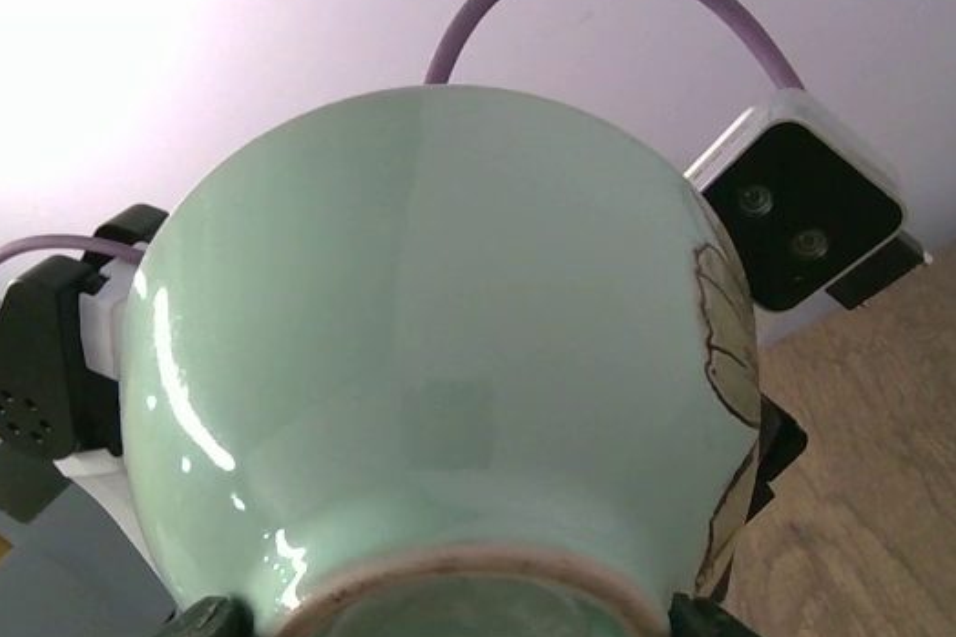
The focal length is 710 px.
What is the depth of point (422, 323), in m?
0.085
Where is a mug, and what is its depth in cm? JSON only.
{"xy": [442, 400], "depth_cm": 8.2}
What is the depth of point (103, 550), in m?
3.267
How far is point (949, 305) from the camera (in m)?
0.478
